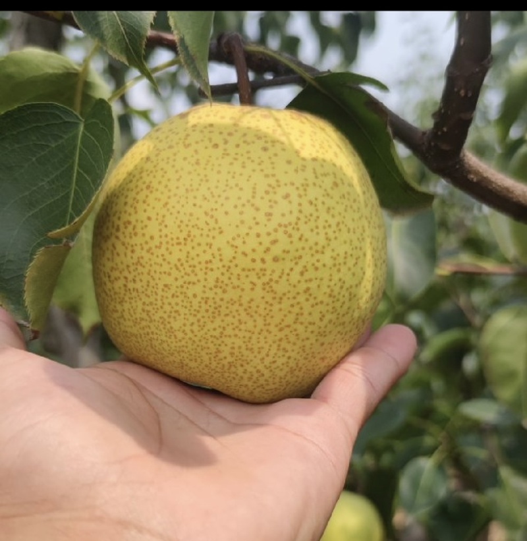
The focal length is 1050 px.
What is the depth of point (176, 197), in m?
0.348
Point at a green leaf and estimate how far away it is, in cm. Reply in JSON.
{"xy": [363, 136], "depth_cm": 39.0}
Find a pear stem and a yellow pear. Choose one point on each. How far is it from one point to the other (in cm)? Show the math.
Pear stem: at (239, 63), depth: about 37.3 cm
Yellow pear: at (240, 251), depth: about 34.4 cm
Gap in the image plane: about 6.7 cm
Depth gap = 37.3 - 34.4 = 2.9 cm
Distance = sqrt(gap in the image plane^2 + depth gap^2) = sqrt(6.7^2 + 2.9^2) = 7.3 cm
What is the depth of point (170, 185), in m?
0.350
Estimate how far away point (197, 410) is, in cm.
39.7
